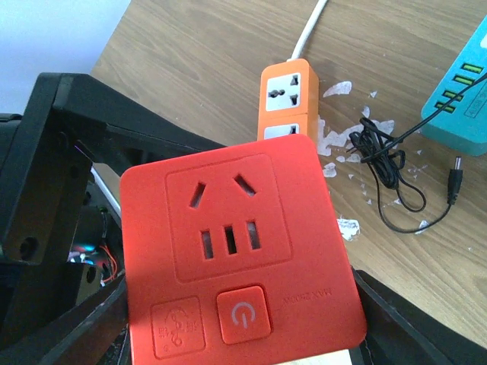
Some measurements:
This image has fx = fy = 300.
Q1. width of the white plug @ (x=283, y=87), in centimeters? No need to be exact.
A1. Roughly 3 centimeters

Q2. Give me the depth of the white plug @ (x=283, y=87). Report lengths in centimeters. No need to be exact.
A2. Roughly 28 centimeters

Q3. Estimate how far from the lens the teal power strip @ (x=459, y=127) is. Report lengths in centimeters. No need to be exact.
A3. Roughly 20 centimeters

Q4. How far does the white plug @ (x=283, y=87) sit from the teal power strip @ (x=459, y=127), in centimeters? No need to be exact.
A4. Roughly 14 centimeters

